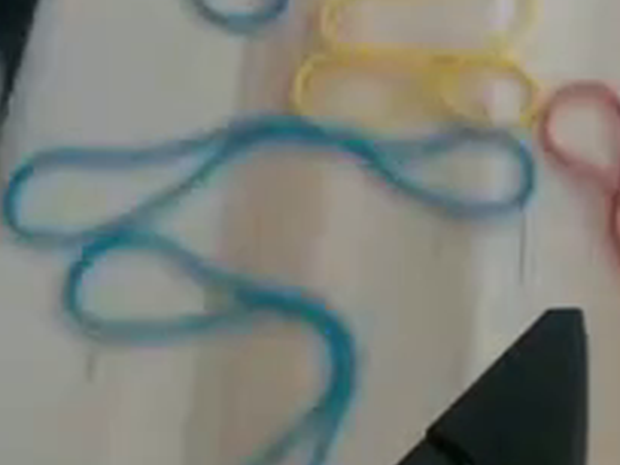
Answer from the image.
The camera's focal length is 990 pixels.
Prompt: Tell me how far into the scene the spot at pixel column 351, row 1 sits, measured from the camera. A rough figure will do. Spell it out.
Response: thirty-one centimetres

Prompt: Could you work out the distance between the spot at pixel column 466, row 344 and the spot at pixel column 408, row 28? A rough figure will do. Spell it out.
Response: ten centimetres

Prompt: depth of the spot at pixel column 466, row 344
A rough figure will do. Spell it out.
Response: twenty-six centimetres

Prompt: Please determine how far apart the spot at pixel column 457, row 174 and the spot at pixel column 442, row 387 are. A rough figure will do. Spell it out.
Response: six centimetres

